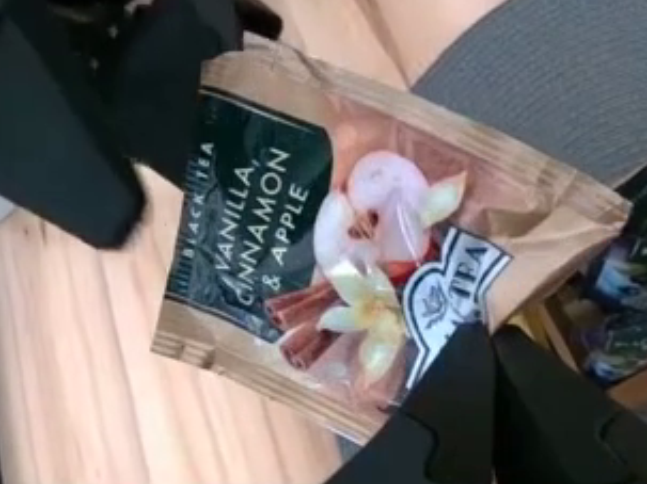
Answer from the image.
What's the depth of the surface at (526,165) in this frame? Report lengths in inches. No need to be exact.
4 in
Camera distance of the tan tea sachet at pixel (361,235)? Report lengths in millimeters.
118 mm
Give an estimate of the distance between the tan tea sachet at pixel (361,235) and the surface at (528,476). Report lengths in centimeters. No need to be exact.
5 cm
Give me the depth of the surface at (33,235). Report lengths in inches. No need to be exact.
23 in
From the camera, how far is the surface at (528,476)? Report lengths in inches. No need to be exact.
3 in
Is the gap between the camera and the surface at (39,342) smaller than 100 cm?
yes
